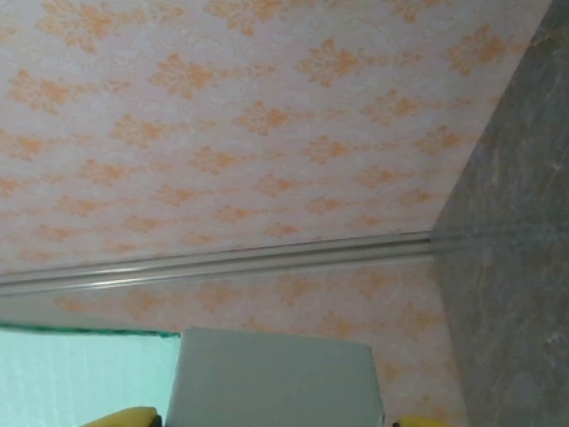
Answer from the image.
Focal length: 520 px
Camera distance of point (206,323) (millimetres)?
Around 811 millimetres.
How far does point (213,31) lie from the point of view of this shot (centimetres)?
Around 40.3 centimetres.
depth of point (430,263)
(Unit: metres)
Around 0.831 metres.
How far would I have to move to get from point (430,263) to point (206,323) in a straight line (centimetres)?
Around 36.8 centimetres.
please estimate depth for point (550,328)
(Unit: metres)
Around 0.425 metres.
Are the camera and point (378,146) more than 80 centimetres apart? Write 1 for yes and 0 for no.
0
